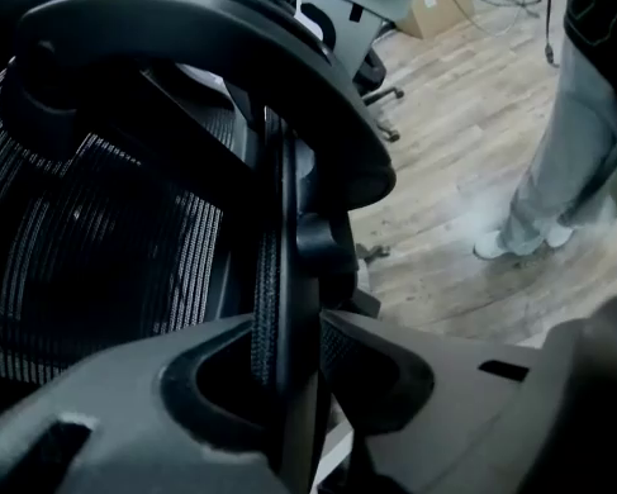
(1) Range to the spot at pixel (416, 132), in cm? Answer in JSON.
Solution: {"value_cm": 96.0}
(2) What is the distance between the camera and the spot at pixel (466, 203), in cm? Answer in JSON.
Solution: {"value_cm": 76.3}
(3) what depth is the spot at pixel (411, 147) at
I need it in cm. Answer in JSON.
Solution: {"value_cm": 96.9}
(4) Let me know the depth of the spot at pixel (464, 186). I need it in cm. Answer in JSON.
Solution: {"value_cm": 77.6}
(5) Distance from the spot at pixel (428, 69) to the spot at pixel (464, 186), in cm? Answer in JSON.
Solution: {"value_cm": 102.3}
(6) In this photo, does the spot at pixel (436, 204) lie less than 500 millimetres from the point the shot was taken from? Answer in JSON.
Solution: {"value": false}
